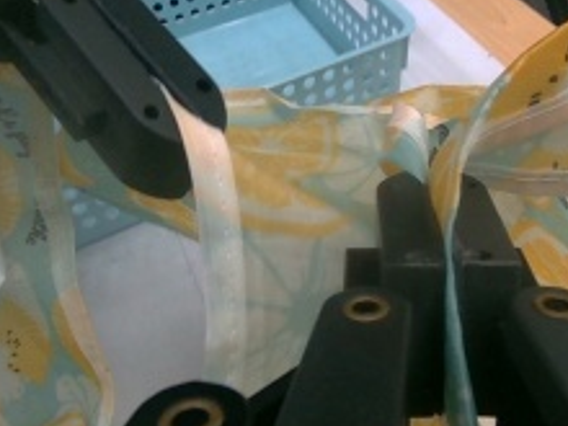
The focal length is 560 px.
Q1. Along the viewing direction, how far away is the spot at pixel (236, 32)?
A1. Roughly 53.0 centimeters.

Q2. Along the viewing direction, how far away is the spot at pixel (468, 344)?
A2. Roughly 7.6 centimeters.

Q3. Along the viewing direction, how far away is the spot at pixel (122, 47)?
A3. Roughly 11.1 centimeters.

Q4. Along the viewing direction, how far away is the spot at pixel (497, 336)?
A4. Roughly 7.5 centimeters.

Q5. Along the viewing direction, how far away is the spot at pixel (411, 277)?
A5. Roughly 7.7 centimeters.

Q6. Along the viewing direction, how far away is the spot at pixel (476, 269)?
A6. Roughly 7.5 centimeters.

